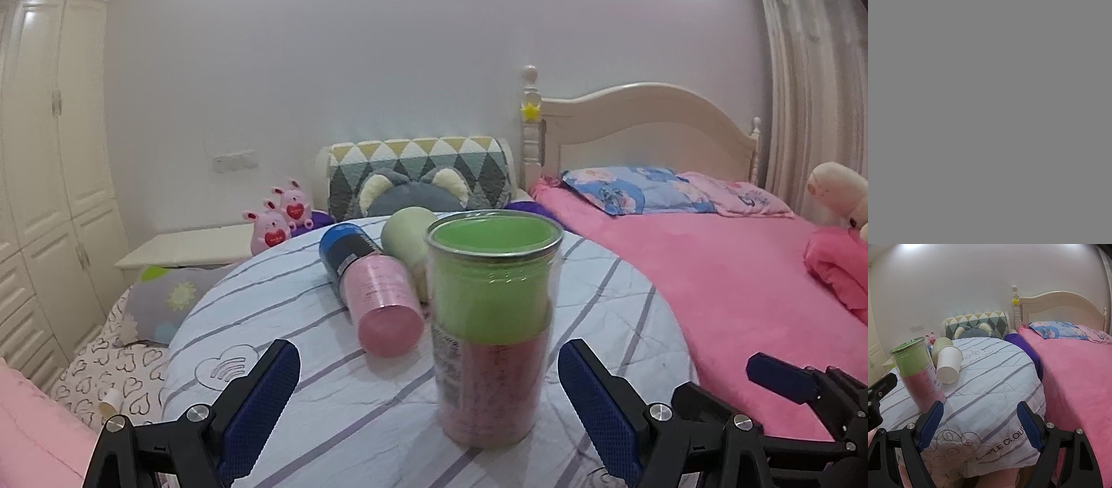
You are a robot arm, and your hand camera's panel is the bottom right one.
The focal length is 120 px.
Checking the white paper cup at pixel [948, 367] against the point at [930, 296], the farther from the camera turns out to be the point at [930, 296].
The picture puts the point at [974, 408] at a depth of 187 millimetres.
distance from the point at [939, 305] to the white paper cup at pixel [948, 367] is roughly 1273 millimetres
